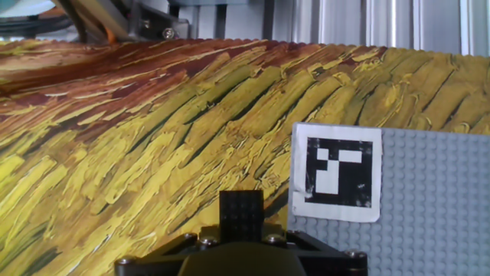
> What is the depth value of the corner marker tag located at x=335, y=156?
26.6cm
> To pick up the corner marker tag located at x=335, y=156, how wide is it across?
6.7cm
